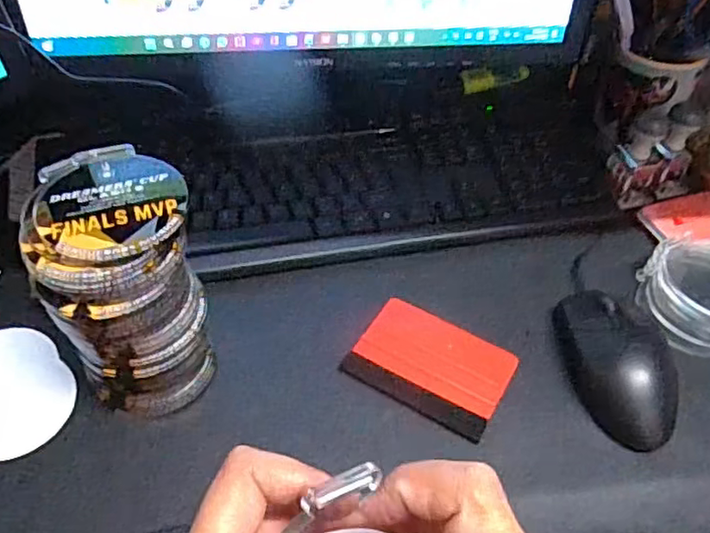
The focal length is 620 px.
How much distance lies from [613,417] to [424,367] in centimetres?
12.2

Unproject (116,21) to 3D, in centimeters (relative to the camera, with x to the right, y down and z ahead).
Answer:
(-17.6, -18.0, 45.9)

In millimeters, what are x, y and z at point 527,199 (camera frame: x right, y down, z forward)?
(142, -55, 512)

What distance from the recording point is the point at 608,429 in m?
0.389

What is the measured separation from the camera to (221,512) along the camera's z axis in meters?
0.204

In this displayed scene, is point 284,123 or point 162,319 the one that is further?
point 284,123

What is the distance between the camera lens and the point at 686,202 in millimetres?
524

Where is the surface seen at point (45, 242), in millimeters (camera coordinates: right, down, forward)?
(-152, -12, 305)

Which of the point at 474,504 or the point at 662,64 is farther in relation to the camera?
the point at 662,64

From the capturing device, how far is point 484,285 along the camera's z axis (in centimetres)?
46.9

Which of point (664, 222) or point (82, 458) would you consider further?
point (664, 222)

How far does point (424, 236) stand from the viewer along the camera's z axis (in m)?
0.483

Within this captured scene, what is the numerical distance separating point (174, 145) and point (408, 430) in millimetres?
295

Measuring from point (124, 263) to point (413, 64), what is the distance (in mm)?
311

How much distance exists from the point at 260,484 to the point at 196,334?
0.534ft

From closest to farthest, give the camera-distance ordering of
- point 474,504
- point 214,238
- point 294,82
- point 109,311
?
1. point 474,504
2. point 109,311
3. point 214,238
4. point 294,82

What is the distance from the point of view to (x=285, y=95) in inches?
19.97

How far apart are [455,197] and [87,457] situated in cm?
32.4

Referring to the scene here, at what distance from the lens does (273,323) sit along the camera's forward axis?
42.8 cm

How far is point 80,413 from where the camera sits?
0.383 metres

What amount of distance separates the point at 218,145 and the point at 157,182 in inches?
7.27

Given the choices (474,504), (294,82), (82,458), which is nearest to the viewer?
(474,504)

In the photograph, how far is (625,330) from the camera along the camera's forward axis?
0.410 metres
